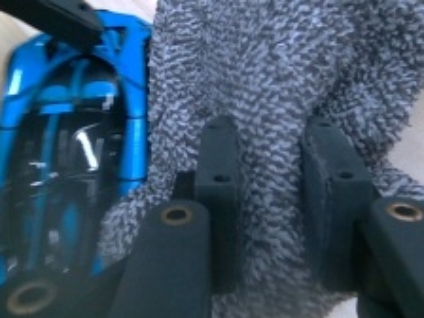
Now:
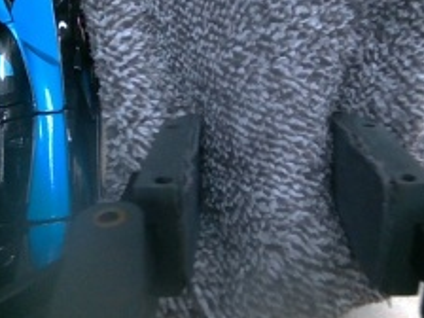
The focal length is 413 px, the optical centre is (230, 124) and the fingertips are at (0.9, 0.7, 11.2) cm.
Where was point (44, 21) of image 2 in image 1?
[136, 64]
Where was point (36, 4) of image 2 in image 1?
[133, 54]
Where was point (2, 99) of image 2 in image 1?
[110, 109]
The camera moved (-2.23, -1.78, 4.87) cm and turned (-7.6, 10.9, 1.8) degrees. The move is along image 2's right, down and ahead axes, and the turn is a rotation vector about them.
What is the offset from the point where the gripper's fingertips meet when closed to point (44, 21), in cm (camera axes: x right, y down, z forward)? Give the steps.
In image 1: (136, 64)
Lens distortion: small
Corrected for the turn = (136, 64) rotated by (7.6, -10.9, -1.8) degrees = (41, 5)
Disparity in y = 5 - 21 = -16 px
Pixels from centre = 5 - 124 = -119 px
Depth = (focal length * move down - pixels from centre * move ahead) / disparity = (413 * (-1.78) - (-119) * 4.87) / (-16) = (-735.14 - (-579.53)) / (-16) = -155.61 / (-16) = 9.7 cm
Right of the camera = (x - centre x) * depth / focal length = (44 - 230) * 9.7 / 413 = -4.4 cm
Down from the camera = (y - centre y) * depth / focal length = (21 - 124) * 9.7 / 413 = -2.4 cm
Offset = (right, down, depth) - fingertips = (-4.4, -2.4, 9.7) - (0.9, 0.7, 11.2) = (-5.3, -3.1, -1.5) cm
Between the fingers? no
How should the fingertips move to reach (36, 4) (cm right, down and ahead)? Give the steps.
In image 1: (133, 54)
Lens distortion: small
Corrected for the turn = (133, 54) rotated by (7.6, -10.9, -1.8) degrees = (37, -6)
Disparity in y = -6 - 4 = -10 px
Pixels from centre = -6 - 124 = -130 px
Depth = (focal length * move down - pixels from centre * move ahead) / disparity = (413 * (-1.78) - (-130) * 4.87) / (-10) = (-735.14 - (-633.1)) / (-10) = -102.04 / (-10) = 10.2 cm
Right of the camera = (x - centre x) * depth / focal length = (36 - 230) * 10.2 / 413 = -4.8 cm
Down from the camera = (y - centre y) * depth / focal length = (4 - 124) * 10.2 / 413 = -3.0 cm
Offset = (right, down, depth) - fingertips = (-4.8, -3.0, 10.2) - (0.9, 0.7, 11.2) = (-5.7, -3.7, -1.0) cm
Between the fingers? no
